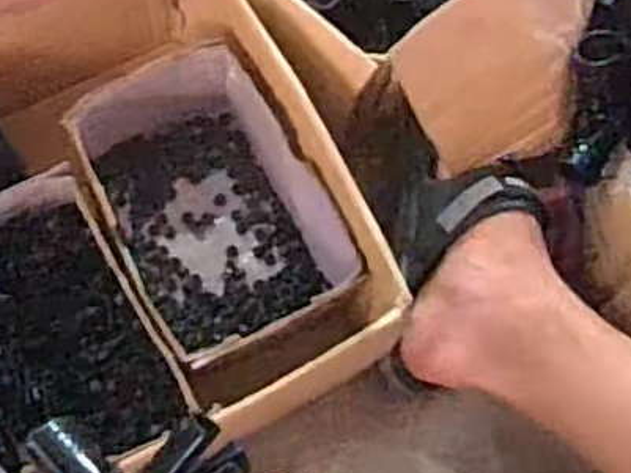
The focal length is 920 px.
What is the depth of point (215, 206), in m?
0.631
